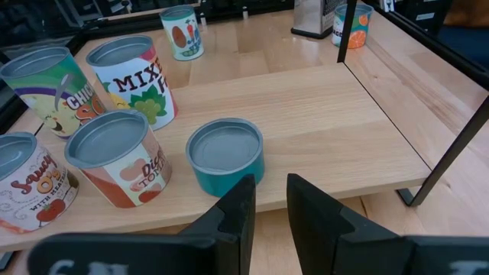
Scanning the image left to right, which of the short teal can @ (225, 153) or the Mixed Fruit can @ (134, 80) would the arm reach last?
The short teal can.
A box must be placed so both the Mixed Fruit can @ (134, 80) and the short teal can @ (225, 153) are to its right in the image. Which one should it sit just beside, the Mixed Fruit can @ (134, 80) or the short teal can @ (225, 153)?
The Mixed Fruit can.
